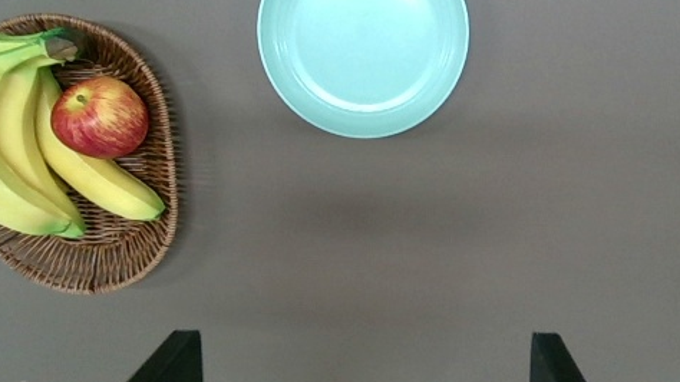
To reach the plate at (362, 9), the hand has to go left.
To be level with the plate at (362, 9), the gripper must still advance 38 cm.
